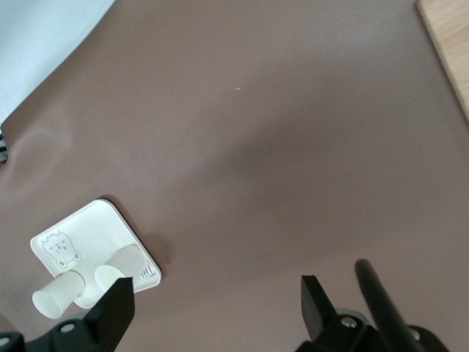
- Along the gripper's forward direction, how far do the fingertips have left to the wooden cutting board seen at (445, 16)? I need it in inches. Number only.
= 6.5
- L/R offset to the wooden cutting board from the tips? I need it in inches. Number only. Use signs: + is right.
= 9.4
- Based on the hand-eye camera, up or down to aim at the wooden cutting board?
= up
